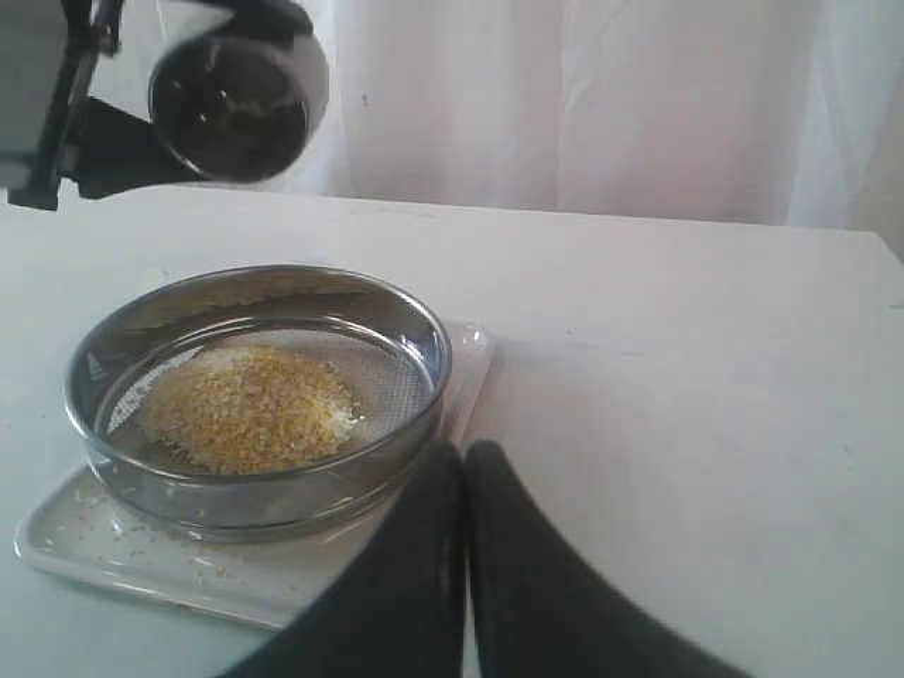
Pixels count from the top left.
(1) Does the part of the white tray @ [76, 536] lie within pixel columns 0 to width / 2?
A) no
B) yes
Solution: B
(2) Panning which way, left or right, would bring the white tray @ [76, 536] through the centre of the view before it exits?
A) right
B) left
Solution: B
(3) Turned upside down, would this picture show the wide shallow steel sieve on the gripper's left?
A) no
B) yes
Solution: A
